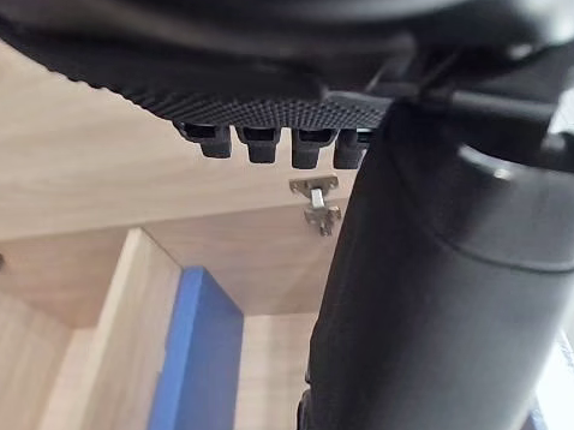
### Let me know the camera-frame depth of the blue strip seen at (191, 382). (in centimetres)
It's about 49.6 cm away.

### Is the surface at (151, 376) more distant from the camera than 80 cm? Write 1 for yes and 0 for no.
0

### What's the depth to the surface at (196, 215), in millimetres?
That's 454 mm.

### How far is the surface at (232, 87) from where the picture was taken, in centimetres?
Close to 5.2 cm.

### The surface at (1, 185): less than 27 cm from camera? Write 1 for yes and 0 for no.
0

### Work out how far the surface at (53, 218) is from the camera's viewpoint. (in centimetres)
The surface at (53, 218) sits about 47.9 cm away.

